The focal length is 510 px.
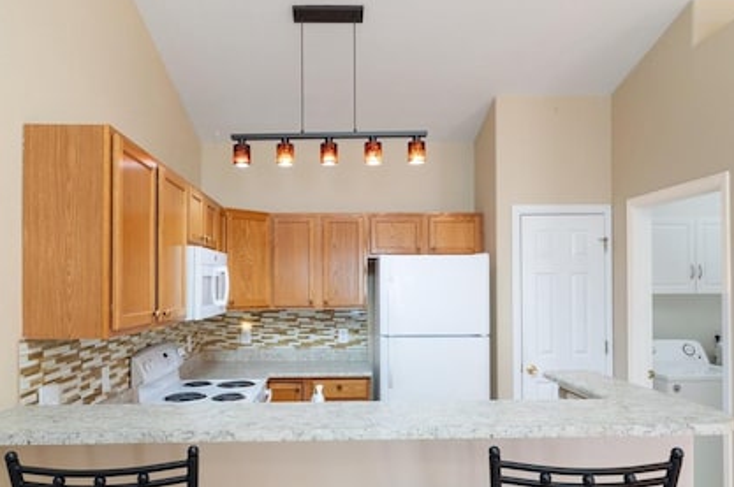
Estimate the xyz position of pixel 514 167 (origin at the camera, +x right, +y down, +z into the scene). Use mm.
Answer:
(1086, -549, 3926)

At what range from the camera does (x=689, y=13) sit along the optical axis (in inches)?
125

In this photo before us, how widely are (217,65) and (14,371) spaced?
252 cm

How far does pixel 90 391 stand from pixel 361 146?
296cm

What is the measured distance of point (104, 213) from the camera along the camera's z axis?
1734 mm

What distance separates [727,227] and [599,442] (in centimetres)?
166

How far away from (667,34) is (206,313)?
10.8ft

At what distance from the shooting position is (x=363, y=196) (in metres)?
4.53

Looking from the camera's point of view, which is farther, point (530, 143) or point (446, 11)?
point (530, 143)

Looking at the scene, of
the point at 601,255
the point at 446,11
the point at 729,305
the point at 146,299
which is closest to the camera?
the point at 146,299

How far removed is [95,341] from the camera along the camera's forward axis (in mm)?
2367

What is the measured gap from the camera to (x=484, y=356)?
3.64 metres

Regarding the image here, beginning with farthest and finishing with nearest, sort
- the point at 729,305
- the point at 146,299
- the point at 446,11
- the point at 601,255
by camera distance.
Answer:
the point at 601,255 > the point at 446,11 > the point at 729,305 > the point at 146,299

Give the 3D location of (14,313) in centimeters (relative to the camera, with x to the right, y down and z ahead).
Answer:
(-123, 25, 169)

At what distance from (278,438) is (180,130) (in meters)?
3.11

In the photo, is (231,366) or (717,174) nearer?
(717,174)

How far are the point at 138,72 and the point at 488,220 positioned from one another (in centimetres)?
270

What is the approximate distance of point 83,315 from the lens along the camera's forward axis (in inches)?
67.2

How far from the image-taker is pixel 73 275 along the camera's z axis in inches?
68.1

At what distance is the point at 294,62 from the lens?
3558 millimetres

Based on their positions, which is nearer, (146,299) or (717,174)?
(146,299)

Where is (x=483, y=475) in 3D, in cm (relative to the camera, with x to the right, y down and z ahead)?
(39, 78, 167)

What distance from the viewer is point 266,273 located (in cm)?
408
